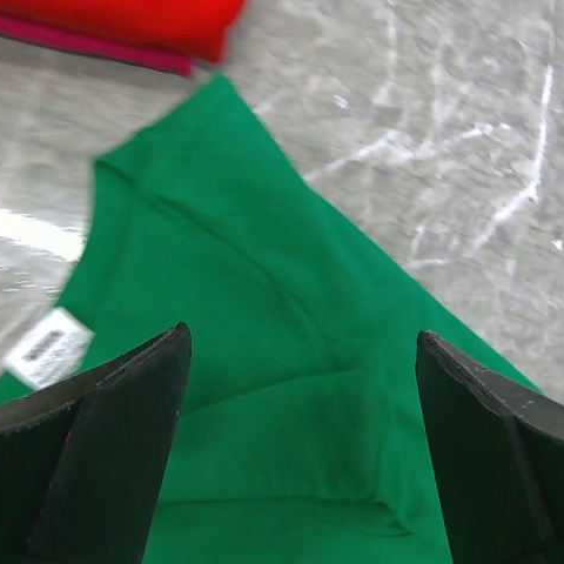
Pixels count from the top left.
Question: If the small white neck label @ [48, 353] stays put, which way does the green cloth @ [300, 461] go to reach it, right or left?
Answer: left

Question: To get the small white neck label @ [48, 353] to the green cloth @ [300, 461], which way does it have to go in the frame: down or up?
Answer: down

